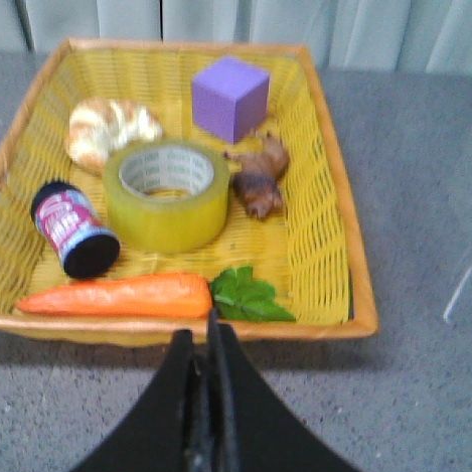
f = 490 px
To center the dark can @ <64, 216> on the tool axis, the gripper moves 107 millimetres left and 55 millimetres down.
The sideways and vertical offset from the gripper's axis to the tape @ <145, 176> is 53 millimetres left and 46 millimetres down.
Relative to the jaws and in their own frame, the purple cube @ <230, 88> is 30 millimetres right, 29 millimetres up and 422 millimetres forward.
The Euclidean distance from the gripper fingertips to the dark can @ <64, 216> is 293 millimetres.
